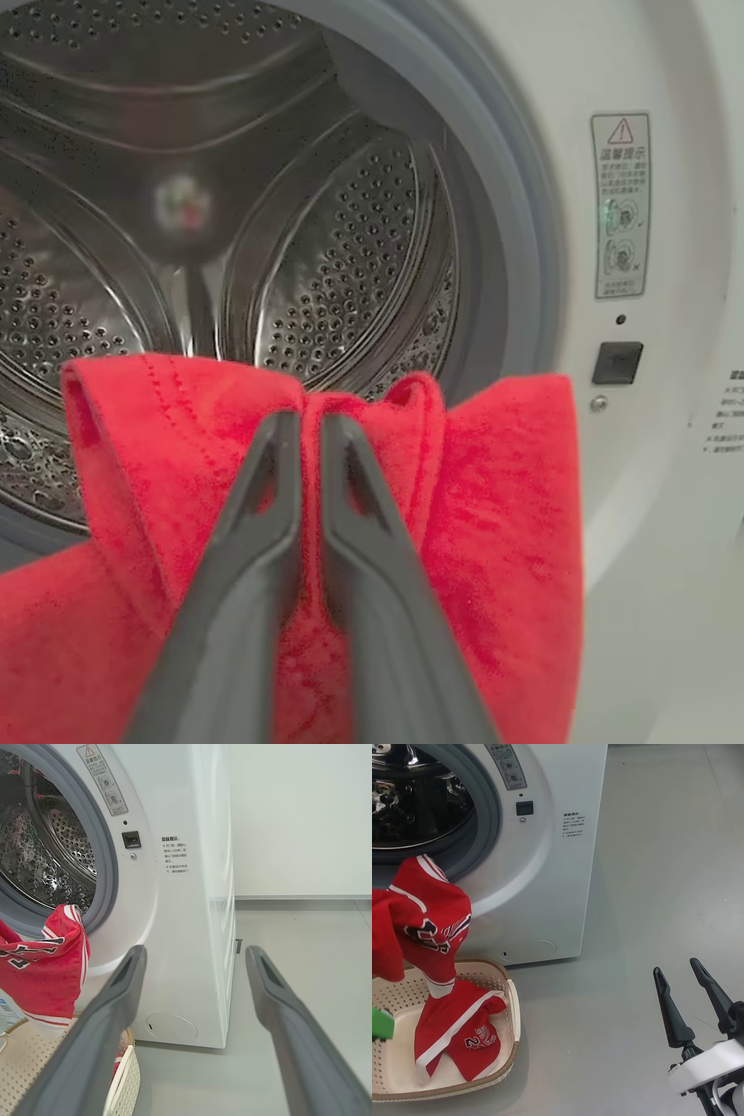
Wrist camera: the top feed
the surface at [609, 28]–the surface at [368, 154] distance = 28.9 centimetres
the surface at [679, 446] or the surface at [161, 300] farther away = the surface at [161, 300]
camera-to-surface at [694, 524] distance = 31.4 centimetres
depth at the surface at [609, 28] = 21.1 centimetres
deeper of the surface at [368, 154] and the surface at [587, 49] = the surface at [368, 154]
